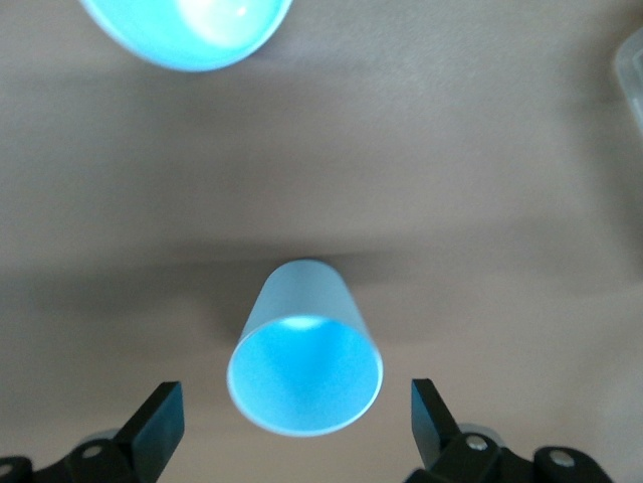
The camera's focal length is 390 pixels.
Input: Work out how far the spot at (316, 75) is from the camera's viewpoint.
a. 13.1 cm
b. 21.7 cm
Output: b. 21.7 cm
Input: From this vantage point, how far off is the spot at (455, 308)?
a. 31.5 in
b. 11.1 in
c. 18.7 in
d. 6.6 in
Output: b. 11.1 in
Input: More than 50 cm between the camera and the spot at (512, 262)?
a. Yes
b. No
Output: b. No
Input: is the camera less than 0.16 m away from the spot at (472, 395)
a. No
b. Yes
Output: a. No
